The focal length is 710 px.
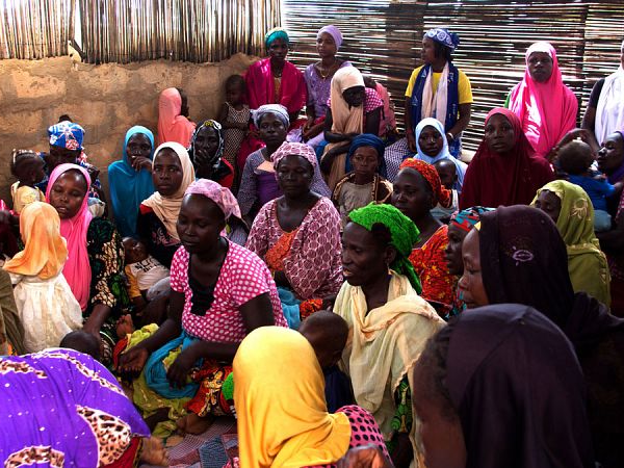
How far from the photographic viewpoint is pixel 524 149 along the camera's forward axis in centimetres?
547

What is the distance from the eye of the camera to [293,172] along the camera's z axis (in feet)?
15.3

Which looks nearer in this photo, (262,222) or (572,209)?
(572,209)

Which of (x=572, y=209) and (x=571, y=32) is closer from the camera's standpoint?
(x=572, y=209)

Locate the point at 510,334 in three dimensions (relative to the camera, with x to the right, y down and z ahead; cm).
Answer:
(43, 22, 154)

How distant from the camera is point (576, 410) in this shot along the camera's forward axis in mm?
1555

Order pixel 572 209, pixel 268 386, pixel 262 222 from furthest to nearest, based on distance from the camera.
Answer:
pixel 262 222, pixel 572 209, pixel 268 386

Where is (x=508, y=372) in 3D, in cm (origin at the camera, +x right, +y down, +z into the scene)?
(42, 29, 151)

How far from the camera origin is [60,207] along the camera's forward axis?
4.30 meters

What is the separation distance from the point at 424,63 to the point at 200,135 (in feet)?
8.63

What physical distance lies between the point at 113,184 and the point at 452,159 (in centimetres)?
294

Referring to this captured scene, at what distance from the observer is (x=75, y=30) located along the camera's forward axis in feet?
20.7

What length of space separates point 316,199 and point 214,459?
190 centimetres

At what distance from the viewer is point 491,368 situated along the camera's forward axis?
4.99 feet

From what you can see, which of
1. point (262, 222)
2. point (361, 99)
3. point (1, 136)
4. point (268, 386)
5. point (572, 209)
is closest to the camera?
point (268, 386)

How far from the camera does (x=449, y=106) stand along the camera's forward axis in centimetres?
701

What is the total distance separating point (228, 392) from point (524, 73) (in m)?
5.01

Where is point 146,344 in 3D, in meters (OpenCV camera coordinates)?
(-0.92, 0.62, 3.93)

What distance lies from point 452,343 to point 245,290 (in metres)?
2.08

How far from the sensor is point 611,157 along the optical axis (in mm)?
5250

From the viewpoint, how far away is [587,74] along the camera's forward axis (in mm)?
6612

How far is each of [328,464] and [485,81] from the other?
5.95 metres
